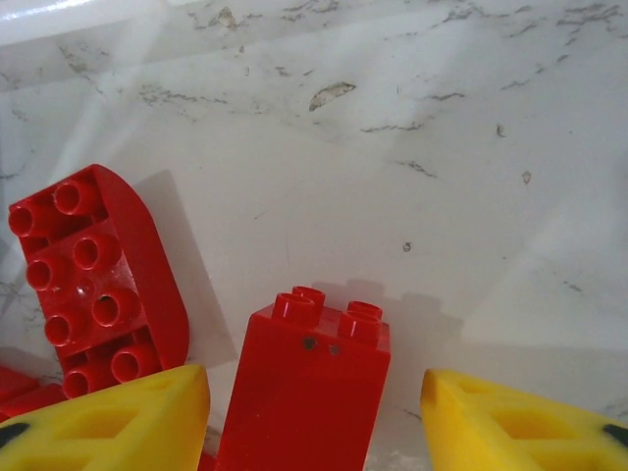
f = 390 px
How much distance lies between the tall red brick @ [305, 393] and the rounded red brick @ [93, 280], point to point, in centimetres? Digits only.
6.7

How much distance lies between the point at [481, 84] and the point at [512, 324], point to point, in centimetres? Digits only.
6.6

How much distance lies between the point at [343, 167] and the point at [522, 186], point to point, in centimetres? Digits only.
4.9

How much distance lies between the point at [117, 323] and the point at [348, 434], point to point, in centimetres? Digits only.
6.6

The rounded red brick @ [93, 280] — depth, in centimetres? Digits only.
10.6

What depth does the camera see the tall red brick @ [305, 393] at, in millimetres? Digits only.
84

